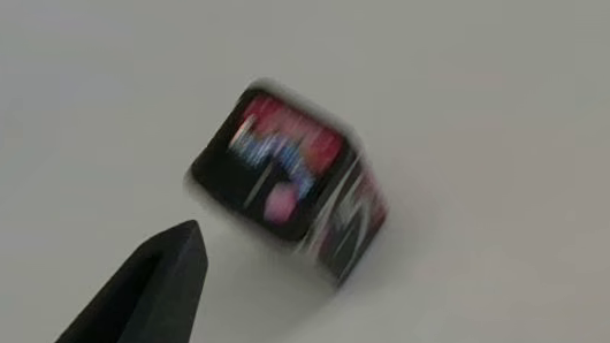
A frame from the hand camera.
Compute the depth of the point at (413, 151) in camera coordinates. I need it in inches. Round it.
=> 12 inches
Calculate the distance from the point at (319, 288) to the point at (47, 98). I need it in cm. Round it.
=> 16 centimetres
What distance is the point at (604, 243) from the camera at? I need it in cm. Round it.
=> 28 centimetres
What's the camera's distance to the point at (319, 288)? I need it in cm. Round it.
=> 30 centimetres
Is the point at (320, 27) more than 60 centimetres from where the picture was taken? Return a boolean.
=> False
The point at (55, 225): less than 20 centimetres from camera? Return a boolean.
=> False
